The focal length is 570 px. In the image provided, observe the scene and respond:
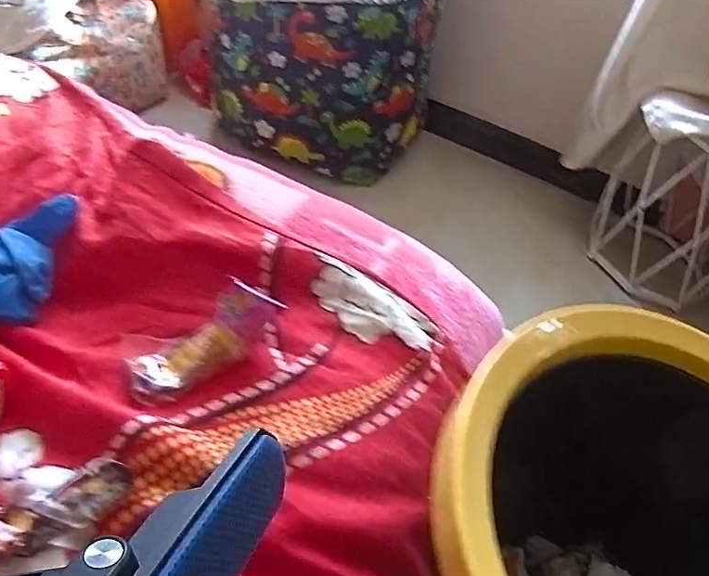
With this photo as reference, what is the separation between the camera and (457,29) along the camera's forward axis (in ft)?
4.392

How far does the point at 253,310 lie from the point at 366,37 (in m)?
0.926

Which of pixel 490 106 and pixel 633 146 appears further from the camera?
pixel 490 106

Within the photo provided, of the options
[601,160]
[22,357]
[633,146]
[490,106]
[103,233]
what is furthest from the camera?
[490,106]

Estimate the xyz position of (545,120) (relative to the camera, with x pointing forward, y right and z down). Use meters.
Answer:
(1.392, 0.485, -0.445)

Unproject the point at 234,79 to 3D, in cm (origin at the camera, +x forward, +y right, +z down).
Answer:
(120.8, -28.8, -45.5)

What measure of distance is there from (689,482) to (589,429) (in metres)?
0.092

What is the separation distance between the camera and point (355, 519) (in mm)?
230

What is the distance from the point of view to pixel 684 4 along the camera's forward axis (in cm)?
95.0

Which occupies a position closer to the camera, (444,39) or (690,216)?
(690,216)

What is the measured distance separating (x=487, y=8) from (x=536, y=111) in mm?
306

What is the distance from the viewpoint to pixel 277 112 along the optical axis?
47.49 inches

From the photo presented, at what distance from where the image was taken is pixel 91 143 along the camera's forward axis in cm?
35.4

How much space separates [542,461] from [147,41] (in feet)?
4.598

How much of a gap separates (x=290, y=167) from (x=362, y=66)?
30.5 cm

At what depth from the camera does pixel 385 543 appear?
0.232 metres

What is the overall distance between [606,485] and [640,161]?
103.9 centimetres

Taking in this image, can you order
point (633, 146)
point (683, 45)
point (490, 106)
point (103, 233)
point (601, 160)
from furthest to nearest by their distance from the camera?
point (490, 106), point (601, 160), point (633, 146), point (683, 45), point (103, 233)

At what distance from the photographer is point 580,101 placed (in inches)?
51.74

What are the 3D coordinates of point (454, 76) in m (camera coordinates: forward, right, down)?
(1.426, 0.245, -0.560)

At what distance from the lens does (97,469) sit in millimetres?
197

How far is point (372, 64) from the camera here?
1.100 metres

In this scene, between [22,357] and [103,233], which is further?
[103,233]
